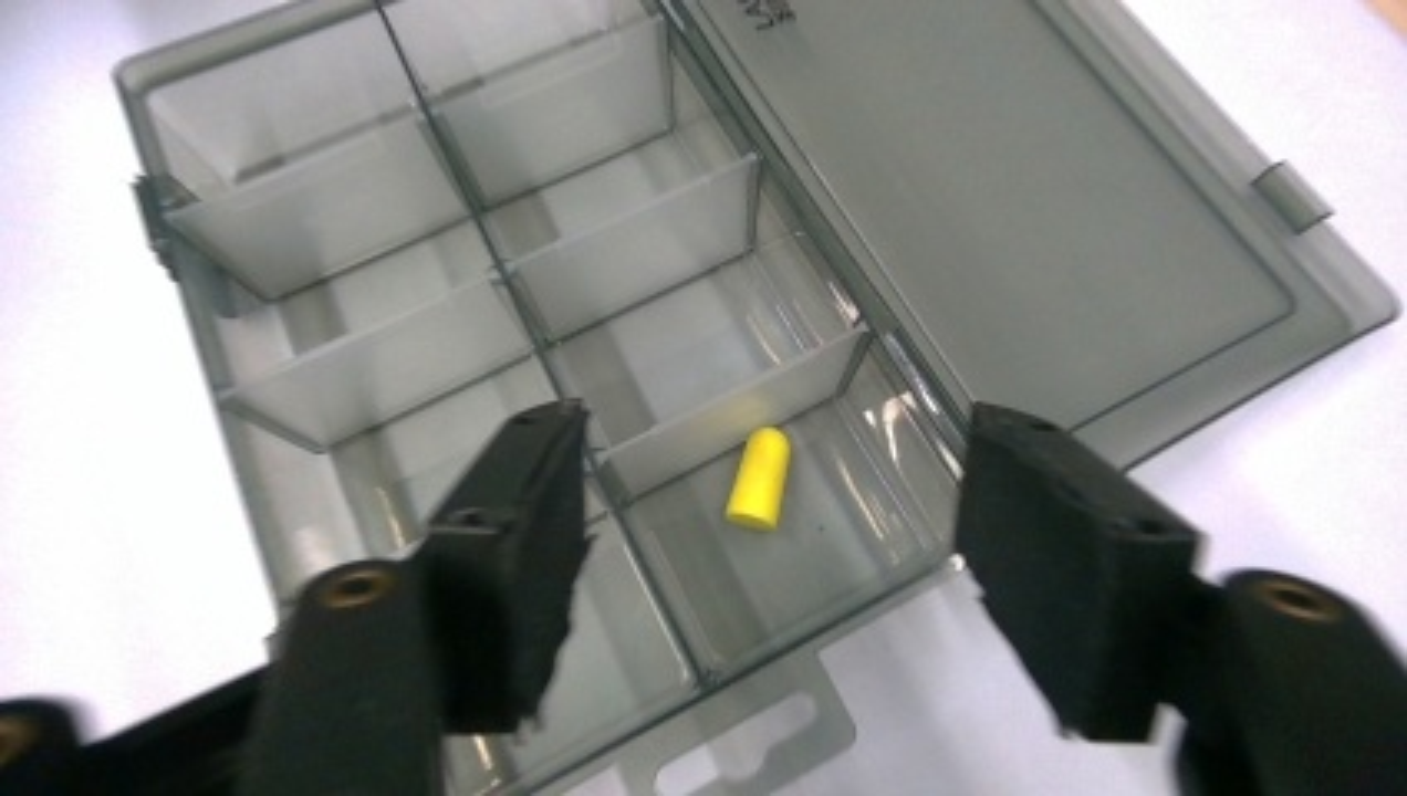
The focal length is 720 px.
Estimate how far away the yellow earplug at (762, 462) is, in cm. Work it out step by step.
Actual size ≈ 2.5 cm
Edge pixels: (750, 528), (770, 427)
Apparent size = √((770 - 750)² + (528 - 427)²) = 103 px
Depth = focal length · actual size / apparent size = 720 · 2.5 / 103 = 17.5 cm
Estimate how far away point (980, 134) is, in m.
0.21
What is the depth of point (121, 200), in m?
0.21
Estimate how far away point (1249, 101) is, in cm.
22.4
